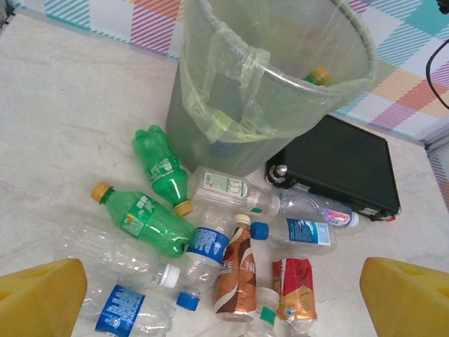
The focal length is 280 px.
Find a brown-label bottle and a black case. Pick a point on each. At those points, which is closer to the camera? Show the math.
Brown-label bottle: pixel (236, 294), depth ≈ 38.4 cm
Black case: pixel (340, 161), depth ≈ 58.1 cm
Comparison: 38.4 < 58.1
Closer: brown-label bottle
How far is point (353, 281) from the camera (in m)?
0.532
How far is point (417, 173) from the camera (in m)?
0.772
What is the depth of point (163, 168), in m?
0.435
